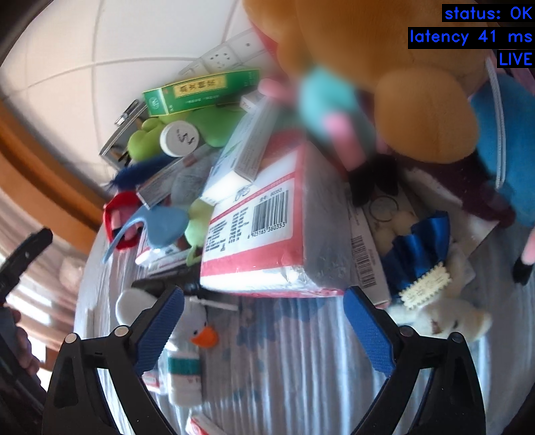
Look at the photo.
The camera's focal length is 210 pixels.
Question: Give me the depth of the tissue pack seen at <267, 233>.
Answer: 10.9 centimeters

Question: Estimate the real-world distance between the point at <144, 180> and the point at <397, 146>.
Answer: 40.6 centimeters

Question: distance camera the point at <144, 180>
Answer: 34.8 centimeters

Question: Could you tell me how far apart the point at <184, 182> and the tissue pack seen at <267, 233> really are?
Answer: 17.0 centimeters

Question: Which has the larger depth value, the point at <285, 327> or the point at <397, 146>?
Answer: the point at <285, 327>

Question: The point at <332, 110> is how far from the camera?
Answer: 11.2 centimeters

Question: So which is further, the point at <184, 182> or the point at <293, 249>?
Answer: the point at <184, 182>

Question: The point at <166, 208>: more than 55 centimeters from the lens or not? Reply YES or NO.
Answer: NO

